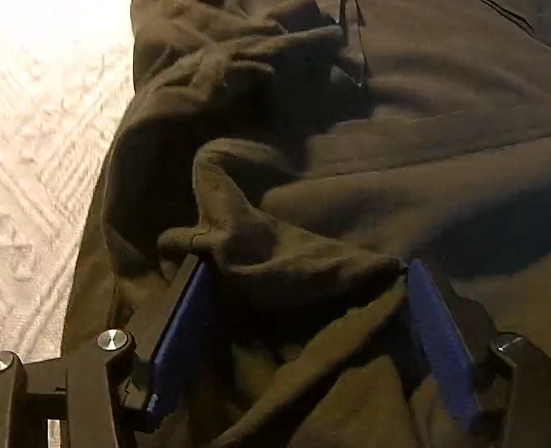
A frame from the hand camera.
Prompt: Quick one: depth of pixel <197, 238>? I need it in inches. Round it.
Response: 4 in

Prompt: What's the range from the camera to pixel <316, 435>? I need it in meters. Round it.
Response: 0.10 m

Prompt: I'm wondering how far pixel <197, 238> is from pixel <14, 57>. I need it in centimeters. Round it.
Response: 16 cm

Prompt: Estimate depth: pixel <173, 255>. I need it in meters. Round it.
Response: 0.12 m

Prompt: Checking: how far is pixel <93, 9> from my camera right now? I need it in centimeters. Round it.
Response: 20 cm

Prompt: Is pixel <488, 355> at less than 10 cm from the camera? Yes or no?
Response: Yes

